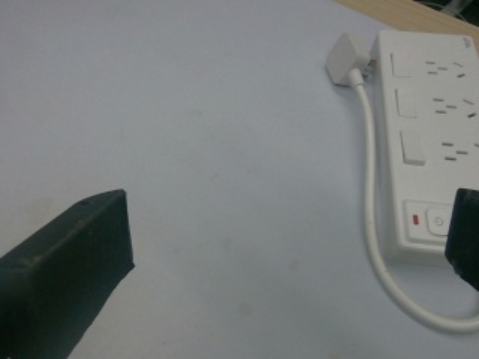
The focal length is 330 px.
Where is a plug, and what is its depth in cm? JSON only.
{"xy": [348, 62], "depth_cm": 28.0}
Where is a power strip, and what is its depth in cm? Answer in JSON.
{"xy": [440, 142], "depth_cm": 23.6}
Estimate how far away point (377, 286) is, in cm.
20.9
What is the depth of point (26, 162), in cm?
25.9
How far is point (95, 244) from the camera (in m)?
0.07
